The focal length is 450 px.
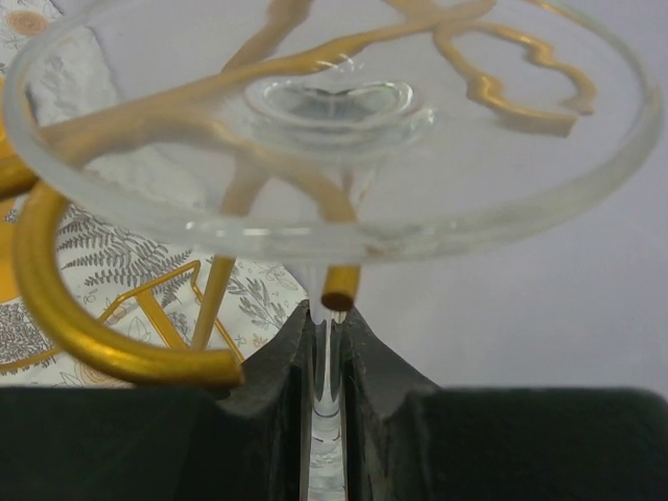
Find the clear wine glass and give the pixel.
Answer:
(331, 136)

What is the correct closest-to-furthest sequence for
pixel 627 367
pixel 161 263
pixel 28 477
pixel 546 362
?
pixel 28 477, pixel 627 367, pixel 546 362, pixel 161 263

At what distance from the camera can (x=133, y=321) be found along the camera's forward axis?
36.7 centimetres

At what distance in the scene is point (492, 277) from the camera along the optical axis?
30.5cm

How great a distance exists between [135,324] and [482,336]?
276 millimetres

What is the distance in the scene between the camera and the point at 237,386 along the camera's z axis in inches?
3.08

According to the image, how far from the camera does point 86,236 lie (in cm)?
38.9

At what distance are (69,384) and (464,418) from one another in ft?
1.199

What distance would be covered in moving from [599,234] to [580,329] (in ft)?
0.227

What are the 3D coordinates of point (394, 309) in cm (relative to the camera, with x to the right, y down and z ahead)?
(5.1, 5.1, 38.9)

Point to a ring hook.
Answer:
(91, 334)

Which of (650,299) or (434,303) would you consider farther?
(434,303)

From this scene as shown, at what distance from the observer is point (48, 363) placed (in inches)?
12.95

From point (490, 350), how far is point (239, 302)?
0.721 ft

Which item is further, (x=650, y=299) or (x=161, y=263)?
(x=161, y=263)

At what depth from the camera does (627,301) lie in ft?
0.828

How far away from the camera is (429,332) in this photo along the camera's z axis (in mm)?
373

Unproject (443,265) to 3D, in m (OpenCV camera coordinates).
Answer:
(0.080, 0.011, 0.331)

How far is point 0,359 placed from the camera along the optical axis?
318 mm
